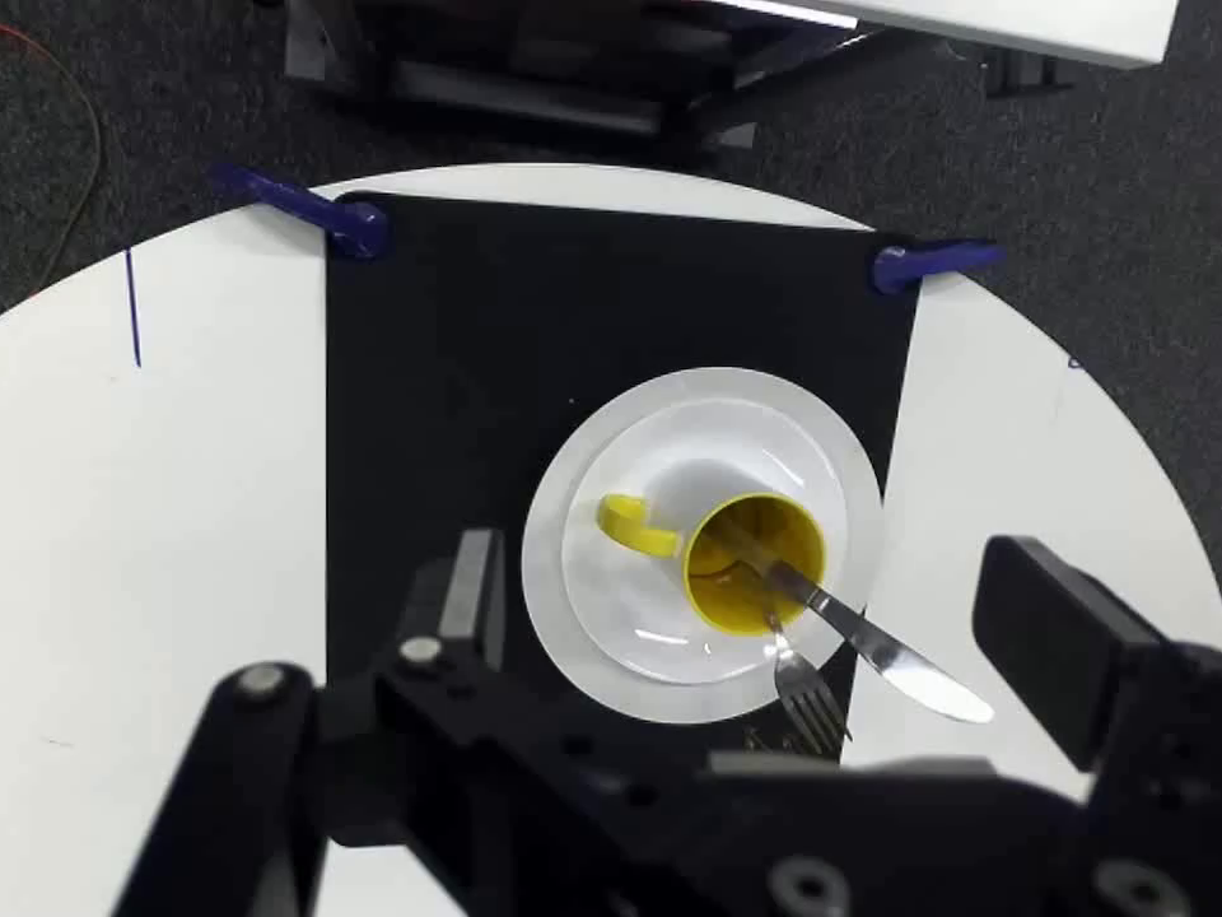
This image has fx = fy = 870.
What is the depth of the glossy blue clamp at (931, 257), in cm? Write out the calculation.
True size ≈ 7.8 cm
Opposite edges: (870, 276), (985, 241)
Apparent size = √((985 - 870)² + (276 - 241)²) = 120 px
Distance = focal length · true size / apparent size = 870 · 7.8 / 120 = 56.5 cm
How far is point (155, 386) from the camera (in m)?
0.50
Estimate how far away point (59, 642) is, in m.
0.53
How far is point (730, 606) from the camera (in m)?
0.49
